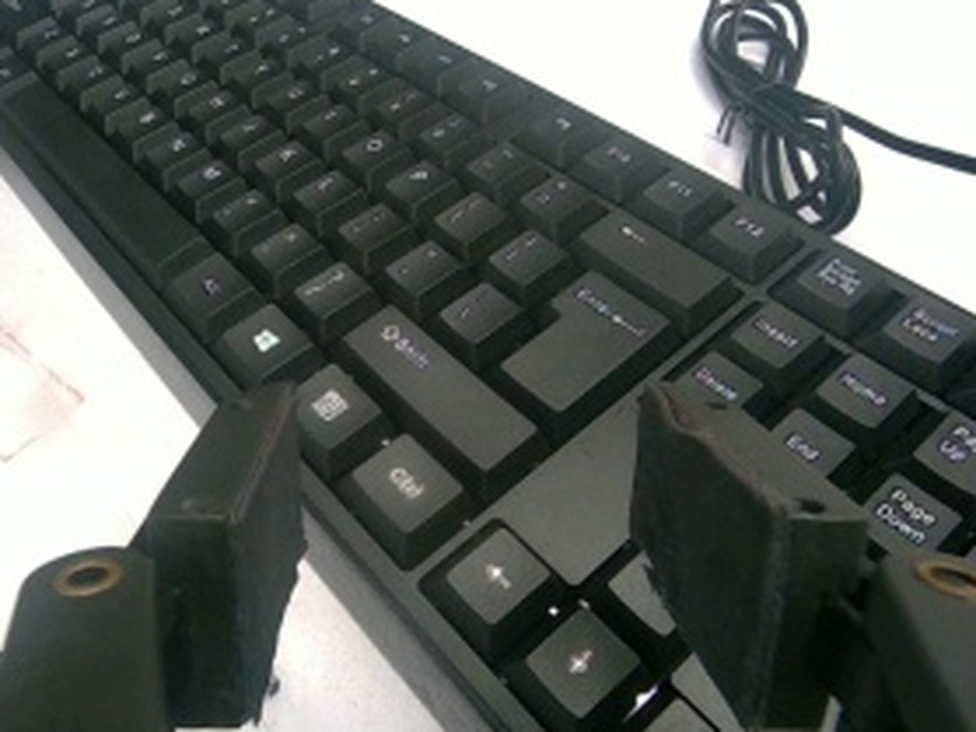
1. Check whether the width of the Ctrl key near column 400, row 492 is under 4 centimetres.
yes
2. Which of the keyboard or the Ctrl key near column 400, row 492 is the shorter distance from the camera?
the Ctrl key
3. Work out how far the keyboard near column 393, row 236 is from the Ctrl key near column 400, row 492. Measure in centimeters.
roughly 6.8 centimetres
